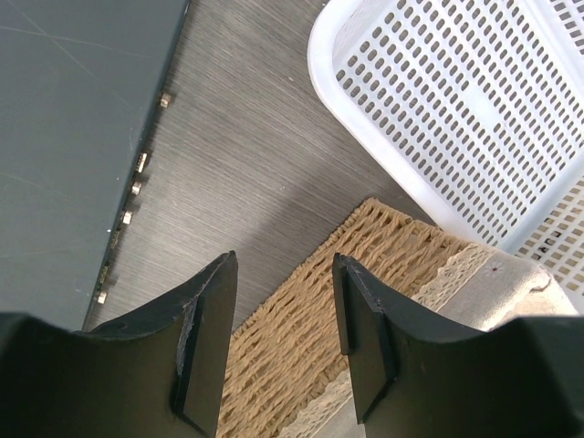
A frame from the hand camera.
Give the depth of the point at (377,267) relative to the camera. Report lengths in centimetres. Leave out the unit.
26
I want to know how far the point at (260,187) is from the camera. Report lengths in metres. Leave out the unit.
0.31
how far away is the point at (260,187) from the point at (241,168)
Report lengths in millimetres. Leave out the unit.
23
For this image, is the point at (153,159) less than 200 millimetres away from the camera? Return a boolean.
False
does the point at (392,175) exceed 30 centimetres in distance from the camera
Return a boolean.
False
